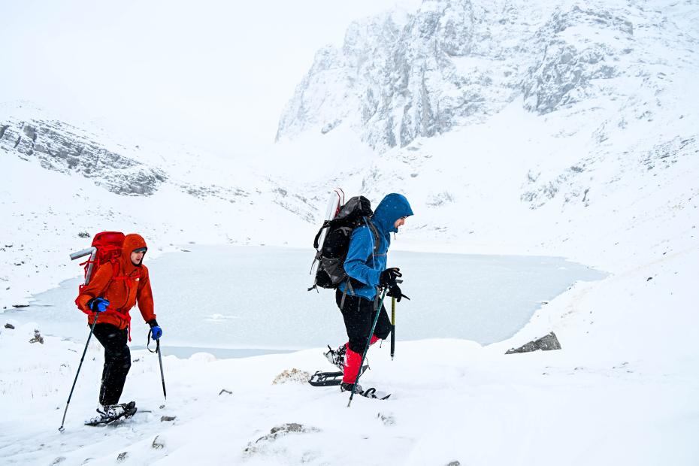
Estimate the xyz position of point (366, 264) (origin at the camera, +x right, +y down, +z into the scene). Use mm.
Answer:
(189, 348, 4414)

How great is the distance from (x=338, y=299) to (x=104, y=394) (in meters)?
2.79

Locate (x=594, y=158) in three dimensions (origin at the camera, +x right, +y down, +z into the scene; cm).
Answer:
(3865, -1178, 6228)

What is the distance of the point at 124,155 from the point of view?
69688 mm

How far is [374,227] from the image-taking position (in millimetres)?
4559

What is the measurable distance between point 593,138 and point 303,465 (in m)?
81.1

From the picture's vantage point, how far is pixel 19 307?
594 inches

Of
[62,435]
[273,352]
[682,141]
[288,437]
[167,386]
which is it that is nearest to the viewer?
[288,437]

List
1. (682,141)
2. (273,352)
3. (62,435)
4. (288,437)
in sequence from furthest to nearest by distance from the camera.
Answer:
1. (682,141)
2. (273,352)
3. (62,435)
4. (288,437)

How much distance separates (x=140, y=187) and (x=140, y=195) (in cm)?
194

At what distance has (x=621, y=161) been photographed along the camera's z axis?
5569 centimetres

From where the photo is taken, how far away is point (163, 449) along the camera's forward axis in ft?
10.9

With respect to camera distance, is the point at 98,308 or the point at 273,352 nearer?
the point at 98,308

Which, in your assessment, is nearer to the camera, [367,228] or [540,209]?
[367,228]

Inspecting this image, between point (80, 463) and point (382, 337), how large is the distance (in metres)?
3.24

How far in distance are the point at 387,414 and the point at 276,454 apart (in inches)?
46.1

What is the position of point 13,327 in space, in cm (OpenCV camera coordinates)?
(-926, 260, 1089)

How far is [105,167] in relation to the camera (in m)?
63.4

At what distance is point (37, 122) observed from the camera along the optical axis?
62.3 m

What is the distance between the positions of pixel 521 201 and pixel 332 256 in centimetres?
7284

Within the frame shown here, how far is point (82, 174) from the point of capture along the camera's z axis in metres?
58.5

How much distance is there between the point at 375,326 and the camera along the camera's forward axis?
4.96 meters

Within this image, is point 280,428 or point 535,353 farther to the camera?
point 535,353
